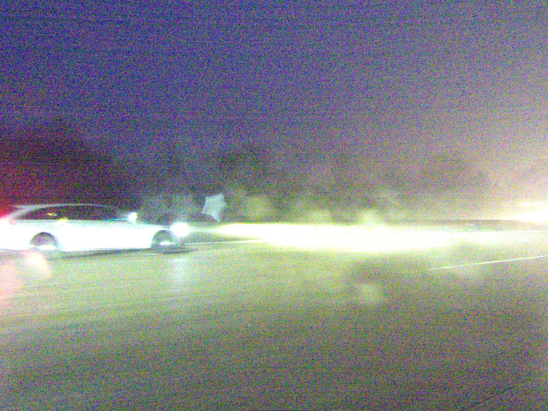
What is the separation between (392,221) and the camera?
20.1m

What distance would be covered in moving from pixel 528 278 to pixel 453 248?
17.2ft

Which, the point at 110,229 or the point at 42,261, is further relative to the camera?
the point at 110,229

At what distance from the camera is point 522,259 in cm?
990

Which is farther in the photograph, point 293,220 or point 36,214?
point 293,220

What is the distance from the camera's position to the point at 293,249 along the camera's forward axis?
11200mm

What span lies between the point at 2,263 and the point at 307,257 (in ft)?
24.3

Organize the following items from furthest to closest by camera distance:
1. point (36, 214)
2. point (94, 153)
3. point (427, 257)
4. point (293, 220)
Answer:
1. point (94, 153)
2. point (293, 220)
3. point (427, 257)
4. point (36, 214)

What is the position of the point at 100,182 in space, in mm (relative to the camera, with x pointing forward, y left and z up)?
(46865, 23494, 2979)

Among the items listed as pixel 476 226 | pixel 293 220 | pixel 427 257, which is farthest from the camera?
pixel 476 226

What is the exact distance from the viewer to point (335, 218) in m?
18.0

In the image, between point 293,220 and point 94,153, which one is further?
point 94,153

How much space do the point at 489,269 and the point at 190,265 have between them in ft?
24.0

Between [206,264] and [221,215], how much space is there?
9.73 meters

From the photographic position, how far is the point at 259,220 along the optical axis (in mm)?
15860

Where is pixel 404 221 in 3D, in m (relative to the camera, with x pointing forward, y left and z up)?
(20.57, -8.10, -0.96)

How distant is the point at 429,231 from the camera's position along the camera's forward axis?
68.0 ft

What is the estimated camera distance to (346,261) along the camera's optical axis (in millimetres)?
9176

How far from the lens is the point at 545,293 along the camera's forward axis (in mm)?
5949

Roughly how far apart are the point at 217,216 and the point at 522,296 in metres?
14.2

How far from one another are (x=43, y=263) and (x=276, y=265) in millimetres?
5669

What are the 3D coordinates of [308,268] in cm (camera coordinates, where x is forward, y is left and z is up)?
(801, -83, -145)

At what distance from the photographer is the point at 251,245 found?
12.0 meters
